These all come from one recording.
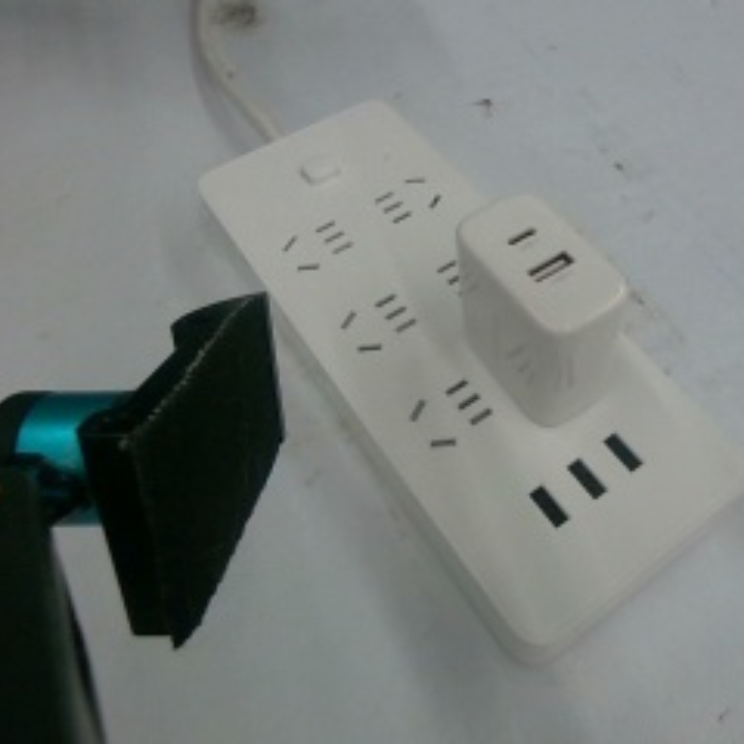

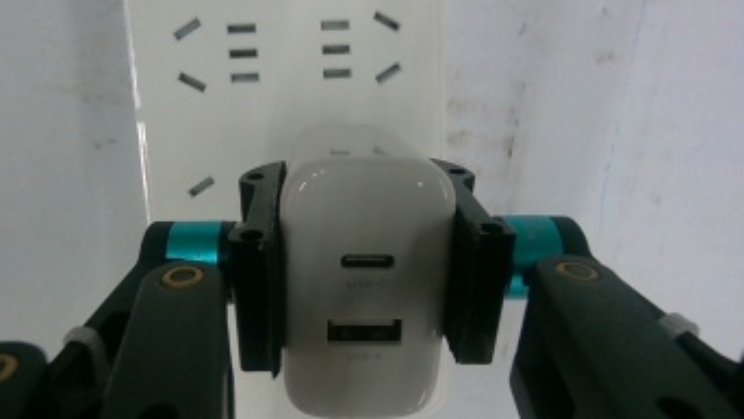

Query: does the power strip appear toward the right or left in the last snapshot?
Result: left
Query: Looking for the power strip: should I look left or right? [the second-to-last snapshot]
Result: right
